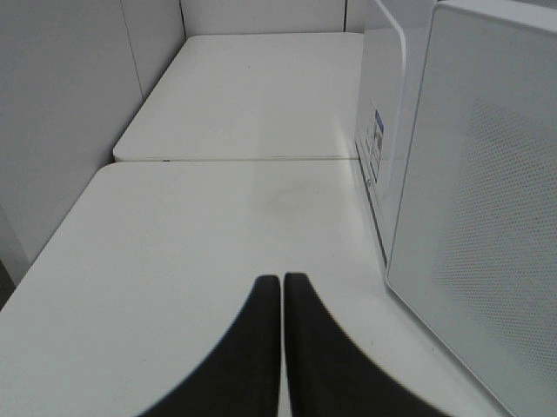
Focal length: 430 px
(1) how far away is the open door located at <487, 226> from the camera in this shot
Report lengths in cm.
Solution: 26.6 centimeters.
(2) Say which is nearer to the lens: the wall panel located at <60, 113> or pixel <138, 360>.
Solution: Pixel <138, 360>.
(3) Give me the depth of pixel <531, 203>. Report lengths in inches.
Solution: 9.2 inches.
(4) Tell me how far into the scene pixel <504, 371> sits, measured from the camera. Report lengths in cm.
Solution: 29.2 centimeters.
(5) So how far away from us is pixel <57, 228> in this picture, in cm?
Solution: 49.4 centimeters.
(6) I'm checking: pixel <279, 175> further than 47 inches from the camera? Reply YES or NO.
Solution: NO.
